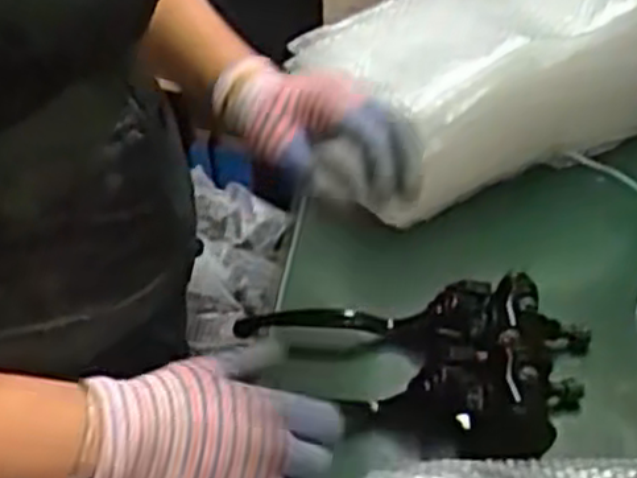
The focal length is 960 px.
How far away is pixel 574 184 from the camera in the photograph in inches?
36.30

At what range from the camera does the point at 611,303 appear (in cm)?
105.7

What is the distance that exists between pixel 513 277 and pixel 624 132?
403 mm

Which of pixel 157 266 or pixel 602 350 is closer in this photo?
pixel 157 266

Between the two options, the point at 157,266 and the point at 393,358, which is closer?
the point at 157,266

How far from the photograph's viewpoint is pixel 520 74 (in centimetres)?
87.7

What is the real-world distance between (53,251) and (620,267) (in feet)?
2.206

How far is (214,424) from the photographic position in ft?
1.728

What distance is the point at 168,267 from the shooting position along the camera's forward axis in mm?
588

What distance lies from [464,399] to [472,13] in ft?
1.377

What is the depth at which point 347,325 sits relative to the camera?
0.757 m

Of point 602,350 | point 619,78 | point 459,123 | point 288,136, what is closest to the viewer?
point 288,136

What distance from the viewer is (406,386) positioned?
0.704 metres

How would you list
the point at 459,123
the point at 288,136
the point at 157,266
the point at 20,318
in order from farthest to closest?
the point at 459,123 > the point at 288,136 > the point at 157,266 > the point at 20,318

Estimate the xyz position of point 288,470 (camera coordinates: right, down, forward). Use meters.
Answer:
(-0.018, 0.136, 0.571)

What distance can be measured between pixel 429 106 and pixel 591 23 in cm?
22.6

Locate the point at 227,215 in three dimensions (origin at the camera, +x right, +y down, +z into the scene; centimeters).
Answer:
(-12.7, -3.2, 134.4)

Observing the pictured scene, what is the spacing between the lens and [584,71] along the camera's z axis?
91.8cm

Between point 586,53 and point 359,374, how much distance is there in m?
0.382

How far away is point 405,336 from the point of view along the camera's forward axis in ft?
2.454

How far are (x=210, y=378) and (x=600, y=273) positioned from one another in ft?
1.871

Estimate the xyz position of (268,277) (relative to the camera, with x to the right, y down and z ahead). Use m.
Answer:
(-0.062, 0.048, 1.200)

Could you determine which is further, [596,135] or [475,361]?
[596,135]
